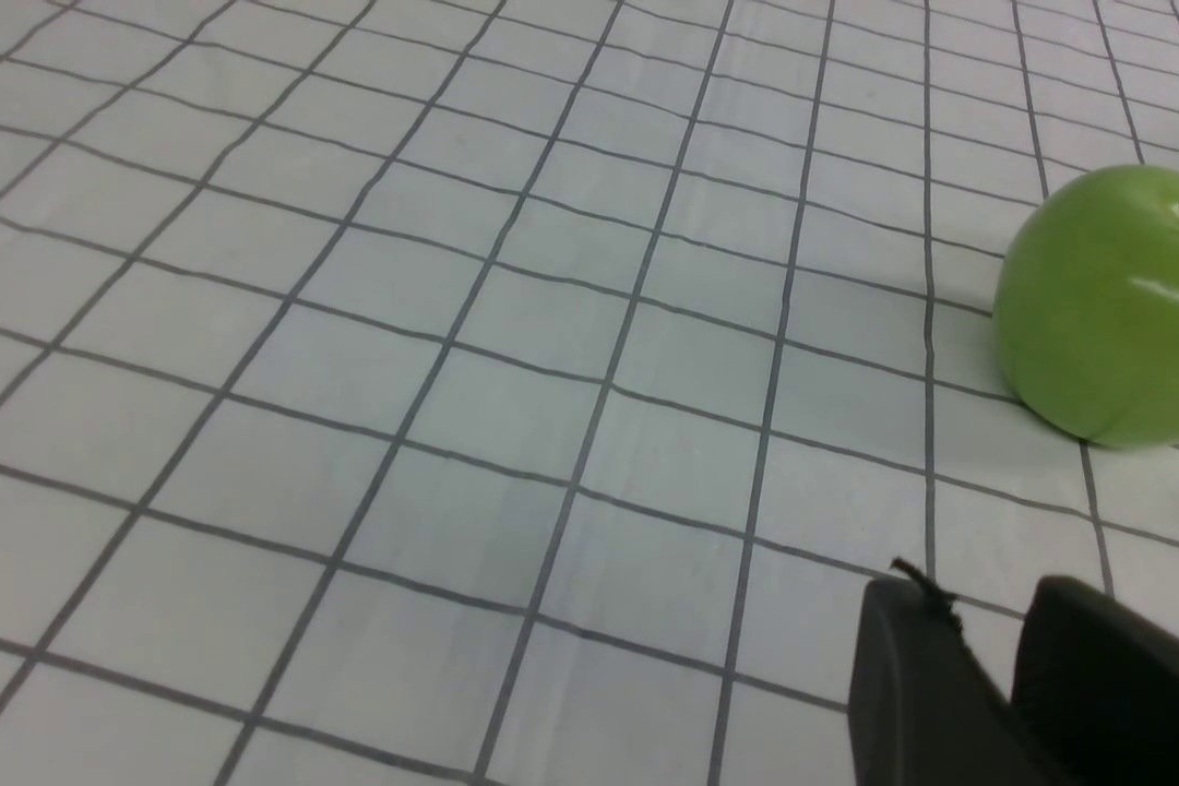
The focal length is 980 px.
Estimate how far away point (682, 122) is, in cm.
38.4
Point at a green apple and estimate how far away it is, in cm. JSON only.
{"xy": [1140, 320], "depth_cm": 26.4}
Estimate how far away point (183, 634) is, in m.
0.210
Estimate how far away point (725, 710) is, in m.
0.218
